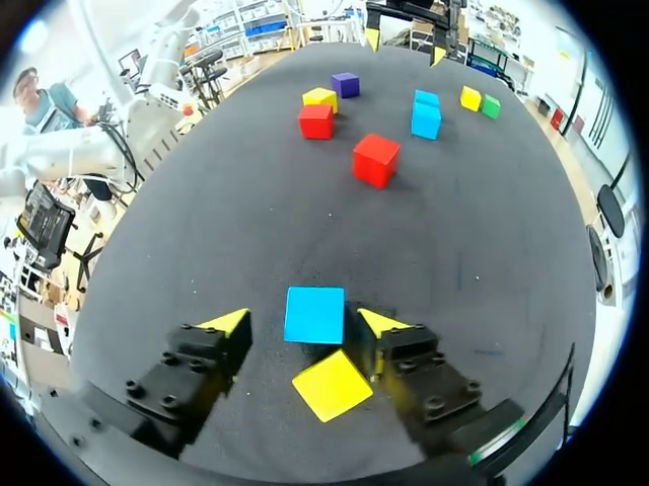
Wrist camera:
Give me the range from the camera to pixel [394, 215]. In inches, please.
Around 6.2 inches
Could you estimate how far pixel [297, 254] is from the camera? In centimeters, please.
Around 15.4 centimeters
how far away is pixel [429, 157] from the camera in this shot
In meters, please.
Around 0.184 meters
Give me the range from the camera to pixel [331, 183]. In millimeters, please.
Around 181 millimeters
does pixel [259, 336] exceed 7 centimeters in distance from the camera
Yes
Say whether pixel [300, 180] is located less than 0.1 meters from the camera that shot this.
No
